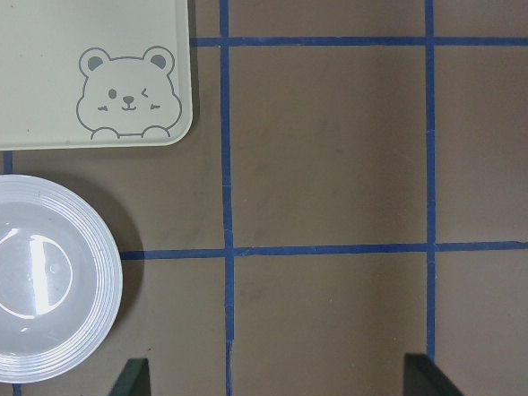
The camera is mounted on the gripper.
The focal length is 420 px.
1. Along the approach direction, how far must the gripper still advance to reach the plate at column 38, row 264?
A) 14.9cm B) 30.2cm
B
2. How far to the left or right of where the gripper is pointing is the plate at column 38, row 264?
A) right 24.0cm B) left 24.0cm
B
